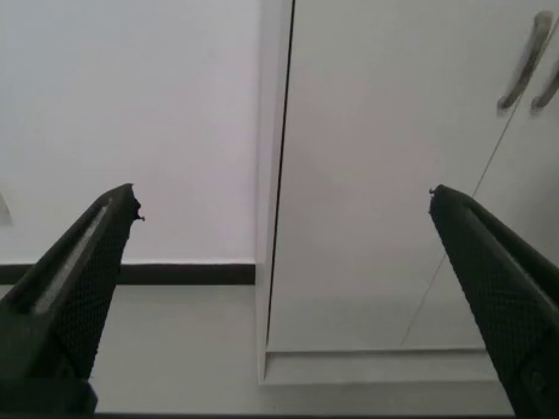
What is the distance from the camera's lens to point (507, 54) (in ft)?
1.44

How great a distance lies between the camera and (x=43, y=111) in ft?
2.36

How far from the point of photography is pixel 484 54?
1.427 ft

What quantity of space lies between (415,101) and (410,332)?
49.0cm

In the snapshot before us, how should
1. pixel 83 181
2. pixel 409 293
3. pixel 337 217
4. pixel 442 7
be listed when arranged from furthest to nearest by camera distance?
pixel 83 181 > pixel 409 293 > pixel 337 217 > pixel 442 7

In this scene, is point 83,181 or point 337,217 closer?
point 337,217

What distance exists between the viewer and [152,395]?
823 millimetres

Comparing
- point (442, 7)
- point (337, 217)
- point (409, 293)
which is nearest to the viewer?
point (442, 7)

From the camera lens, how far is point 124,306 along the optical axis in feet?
3.15

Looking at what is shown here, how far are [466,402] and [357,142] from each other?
0.74 meters

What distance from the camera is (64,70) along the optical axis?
0.68m

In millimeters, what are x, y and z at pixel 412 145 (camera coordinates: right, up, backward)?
(162, 80, -494)

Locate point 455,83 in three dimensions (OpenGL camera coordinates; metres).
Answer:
(0.197, 0.141, -0.451)

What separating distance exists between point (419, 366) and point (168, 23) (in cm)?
89.7

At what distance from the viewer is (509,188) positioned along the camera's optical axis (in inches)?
21.99

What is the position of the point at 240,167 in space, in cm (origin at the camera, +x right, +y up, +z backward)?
(-8.7, 8.9, -83.7)

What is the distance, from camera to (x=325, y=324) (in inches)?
28.37

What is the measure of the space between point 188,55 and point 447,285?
60.4 cm

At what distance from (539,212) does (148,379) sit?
81.1 cm

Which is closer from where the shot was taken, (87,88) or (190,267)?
(87,88)

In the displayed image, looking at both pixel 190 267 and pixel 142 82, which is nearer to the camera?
pixel 142 82

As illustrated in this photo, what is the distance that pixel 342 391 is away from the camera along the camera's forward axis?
88.1cm

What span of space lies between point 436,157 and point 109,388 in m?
0.80
